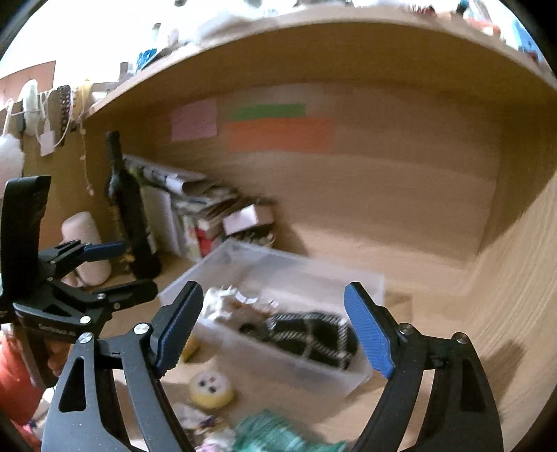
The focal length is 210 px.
- dark bottle position in the image: (x=128, y=209)
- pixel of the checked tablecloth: Checked tablecloth not found.
- black-and-white patterned cloth in frame: YES.
